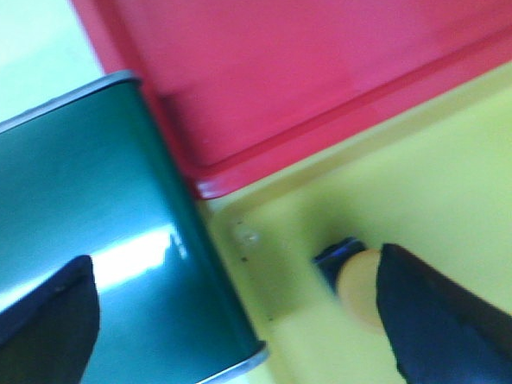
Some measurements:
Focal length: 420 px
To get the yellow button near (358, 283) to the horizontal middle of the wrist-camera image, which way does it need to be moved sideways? Left
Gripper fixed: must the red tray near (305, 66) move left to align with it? Yes
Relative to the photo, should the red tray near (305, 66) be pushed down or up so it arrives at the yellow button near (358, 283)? Down
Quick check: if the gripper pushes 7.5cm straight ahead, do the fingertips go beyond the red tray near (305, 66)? No
